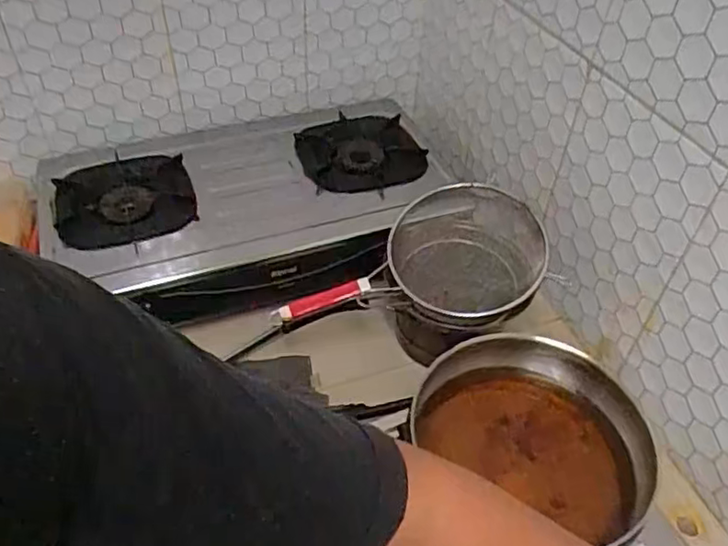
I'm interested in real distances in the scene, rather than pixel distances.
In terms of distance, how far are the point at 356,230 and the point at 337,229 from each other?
0.098 ft

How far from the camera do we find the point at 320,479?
11.72 inches

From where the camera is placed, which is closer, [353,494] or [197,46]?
[353,494]

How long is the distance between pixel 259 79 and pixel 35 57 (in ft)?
1.236

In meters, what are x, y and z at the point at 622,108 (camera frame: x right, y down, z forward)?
(0.333, -0.211, 0.811)

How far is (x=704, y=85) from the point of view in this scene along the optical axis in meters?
0.685

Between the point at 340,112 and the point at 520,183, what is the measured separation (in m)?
0.371

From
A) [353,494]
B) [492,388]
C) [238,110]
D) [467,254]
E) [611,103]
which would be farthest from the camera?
[238,110]

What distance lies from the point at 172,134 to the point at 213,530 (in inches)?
41.70

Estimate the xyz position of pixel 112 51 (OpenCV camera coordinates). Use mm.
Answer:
(-432, -380, 1070)

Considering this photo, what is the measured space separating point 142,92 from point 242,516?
103.5 centimetres

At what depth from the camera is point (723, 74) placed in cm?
65.9

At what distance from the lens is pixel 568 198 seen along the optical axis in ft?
3.155

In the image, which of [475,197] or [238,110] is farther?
[238,110]

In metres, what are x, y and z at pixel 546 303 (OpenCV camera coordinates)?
(0.300, 0.051, 1.038)

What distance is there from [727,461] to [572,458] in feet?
0.794

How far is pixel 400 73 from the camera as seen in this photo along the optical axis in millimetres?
1300

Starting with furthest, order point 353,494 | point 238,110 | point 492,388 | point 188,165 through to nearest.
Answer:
point 238,110 → point 188,165 → point 492,388 → point 353,494

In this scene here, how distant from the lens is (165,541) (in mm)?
292

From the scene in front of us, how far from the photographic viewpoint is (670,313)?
0.807 m

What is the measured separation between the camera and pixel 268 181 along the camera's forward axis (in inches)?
42.19

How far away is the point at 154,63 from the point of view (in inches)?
42.83

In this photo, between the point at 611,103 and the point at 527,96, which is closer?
the point at 611,103
